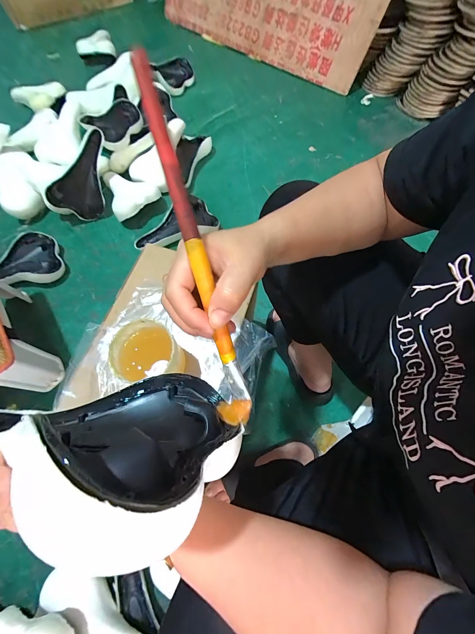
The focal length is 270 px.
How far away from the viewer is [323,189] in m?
0.300

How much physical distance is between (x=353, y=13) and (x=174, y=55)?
28.55 inches

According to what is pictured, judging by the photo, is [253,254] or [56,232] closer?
[253,254]

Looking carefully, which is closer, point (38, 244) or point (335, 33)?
point (38, 244)

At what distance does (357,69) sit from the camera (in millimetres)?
1120

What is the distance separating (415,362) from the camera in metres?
0.227

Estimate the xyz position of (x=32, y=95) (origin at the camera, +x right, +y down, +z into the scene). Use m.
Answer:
(-0.736, -0.794, 0.970)

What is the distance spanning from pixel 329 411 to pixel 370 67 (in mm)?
1381

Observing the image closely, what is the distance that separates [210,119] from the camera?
3.668ft

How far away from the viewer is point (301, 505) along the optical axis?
29.0 centimetres

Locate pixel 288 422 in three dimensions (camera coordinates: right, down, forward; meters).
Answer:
(0.124, 0.255, 0.654)

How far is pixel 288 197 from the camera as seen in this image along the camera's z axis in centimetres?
42.5

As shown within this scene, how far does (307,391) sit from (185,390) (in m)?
0.497

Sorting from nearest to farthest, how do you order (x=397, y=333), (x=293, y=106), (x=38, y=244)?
(x=397, y=333), (x=38, y=244), (x=293, y=106)

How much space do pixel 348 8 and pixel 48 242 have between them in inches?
54.92

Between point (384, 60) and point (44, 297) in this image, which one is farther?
point (384, 60)

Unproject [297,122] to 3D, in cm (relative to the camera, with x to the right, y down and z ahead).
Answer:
(24.9, -81.4, 113.1)

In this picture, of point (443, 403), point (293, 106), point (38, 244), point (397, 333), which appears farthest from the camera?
point (293, 106)

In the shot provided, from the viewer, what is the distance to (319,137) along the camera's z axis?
1087mm

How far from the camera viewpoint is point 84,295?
2.552ft

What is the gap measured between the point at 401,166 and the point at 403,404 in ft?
0.737

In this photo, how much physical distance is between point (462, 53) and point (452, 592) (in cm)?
148.6

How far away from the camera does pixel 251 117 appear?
1154 millimetres
